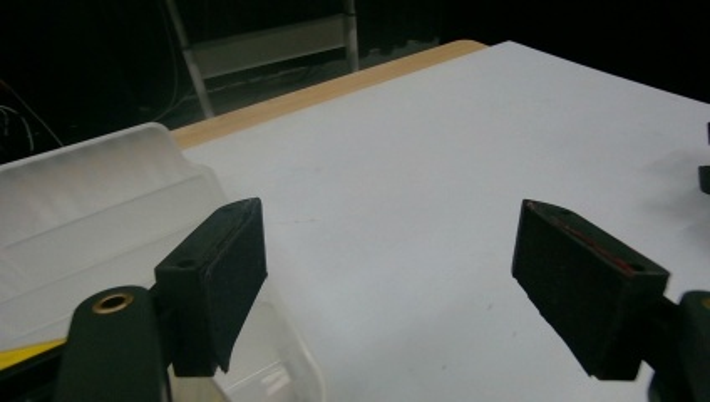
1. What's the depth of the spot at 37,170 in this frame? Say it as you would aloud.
two hundred thirty-seven millimetres
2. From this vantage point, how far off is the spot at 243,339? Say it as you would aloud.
two hundred thirty-one millimetres
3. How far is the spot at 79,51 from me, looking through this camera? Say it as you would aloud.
one thousand one hundred fifty-two millimetres
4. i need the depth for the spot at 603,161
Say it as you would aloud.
three hundred forty-three millimetres
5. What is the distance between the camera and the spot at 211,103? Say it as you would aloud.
one thousand six hundred one millimetres
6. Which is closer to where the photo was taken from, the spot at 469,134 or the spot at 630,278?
the spot at 630,278
